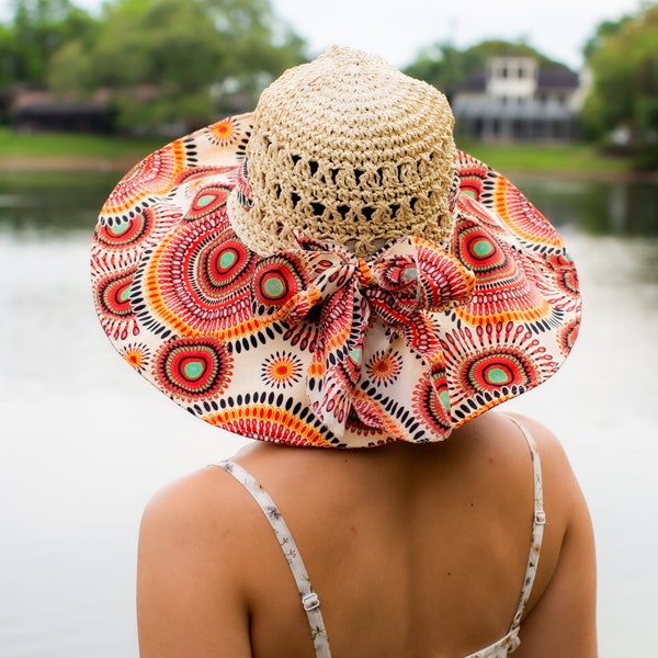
The real-world distance between the surface at (500, 348) and the floppy sun hat at pixel (331, 268) is approximately 0.19 m.
Looking through the camera, the floppy sun hat is about 1.36 m away.
The distance from the camera to the crocheted straw crown is 1.35 m.
